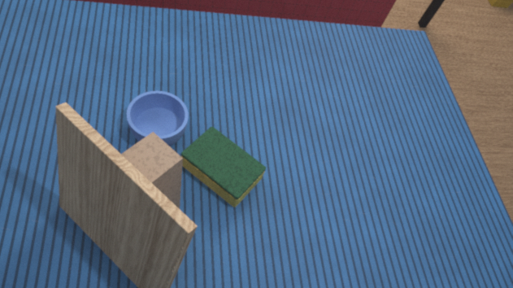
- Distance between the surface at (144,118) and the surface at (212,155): 125 millimeters
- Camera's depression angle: 54 degrees
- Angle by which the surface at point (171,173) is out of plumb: 0 degrees
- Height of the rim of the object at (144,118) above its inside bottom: 28 millimeters
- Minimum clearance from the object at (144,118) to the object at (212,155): 22 millimeters
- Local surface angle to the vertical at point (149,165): 90 degrees
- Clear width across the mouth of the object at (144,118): 75 millimeters
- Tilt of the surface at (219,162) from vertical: 90 degrees
